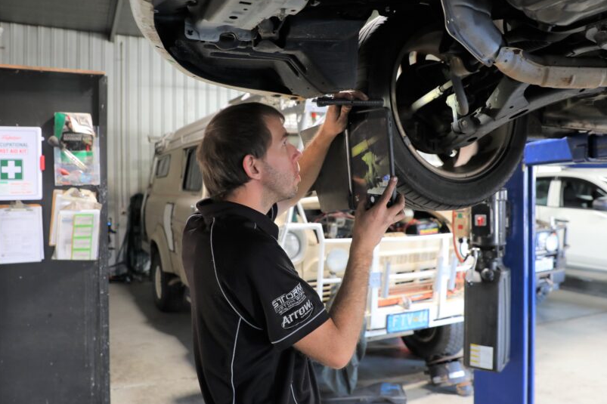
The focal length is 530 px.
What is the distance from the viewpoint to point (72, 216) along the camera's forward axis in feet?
8.85

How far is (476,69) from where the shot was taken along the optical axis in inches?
64.4

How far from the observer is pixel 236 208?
1456 mm

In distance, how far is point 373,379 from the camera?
4.10 metres

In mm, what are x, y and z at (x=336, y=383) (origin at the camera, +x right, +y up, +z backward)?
(218, -1215, -3572)

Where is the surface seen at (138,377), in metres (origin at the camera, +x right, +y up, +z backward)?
(-1.26, -1.34, -4.06)

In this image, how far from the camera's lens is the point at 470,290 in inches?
93.1

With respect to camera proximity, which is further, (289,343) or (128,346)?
(128,346)

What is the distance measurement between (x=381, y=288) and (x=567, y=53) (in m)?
2.45

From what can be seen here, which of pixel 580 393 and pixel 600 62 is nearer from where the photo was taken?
pixel 600 62

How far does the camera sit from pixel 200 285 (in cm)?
142

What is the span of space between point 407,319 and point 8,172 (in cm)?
255

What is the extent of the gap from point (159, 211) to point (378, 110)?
15.6ft

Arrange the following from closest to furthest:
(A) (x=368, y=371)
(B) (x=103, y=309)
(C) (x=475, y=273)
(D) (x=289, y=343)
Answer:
(D) (x=289, y=343) → (C) (x=475, y=273) → (B) (x=103, y=309) → (A) (x=368, y=371)

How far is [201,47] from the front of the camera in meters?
1.41

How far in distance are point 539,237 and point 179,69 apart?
4.66 metres

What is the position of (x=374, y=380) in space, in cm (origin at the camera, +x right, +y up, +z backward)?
(54, -137, -409)

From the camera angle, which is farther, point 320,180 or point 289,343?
point 320,180

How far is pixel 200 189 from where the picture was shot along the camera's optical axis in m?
4.51

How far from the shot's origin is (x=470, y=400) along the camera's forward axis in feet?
12.3

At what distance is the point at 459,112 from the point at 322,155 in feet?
1.59

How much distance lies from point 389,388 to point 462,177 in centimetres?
231

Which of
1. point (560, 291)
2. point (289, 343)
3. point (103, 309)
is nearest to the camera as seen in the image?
point (289, 343)
